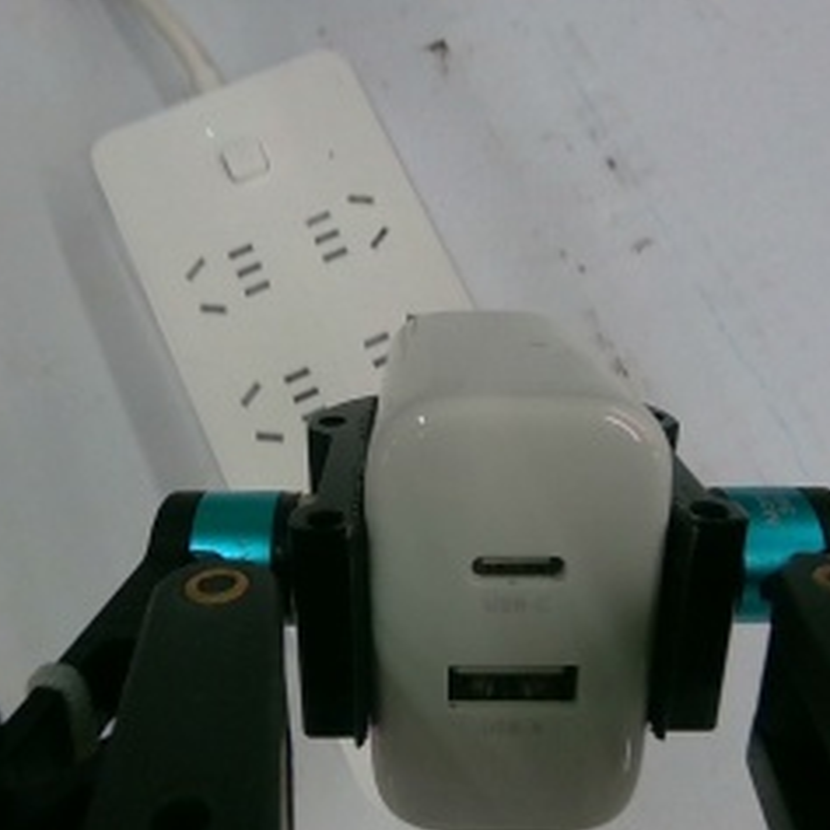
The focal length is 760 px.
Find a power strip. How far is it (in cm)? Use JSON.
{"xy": [288, 260], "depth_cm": 22.6}
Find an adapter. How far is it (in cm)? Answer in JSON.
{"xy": [516, 471], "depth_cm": 7.4}
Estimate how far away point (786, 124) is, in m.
0.272
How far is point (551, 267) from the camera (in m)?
0.258
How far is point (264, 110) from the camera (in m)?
0.235
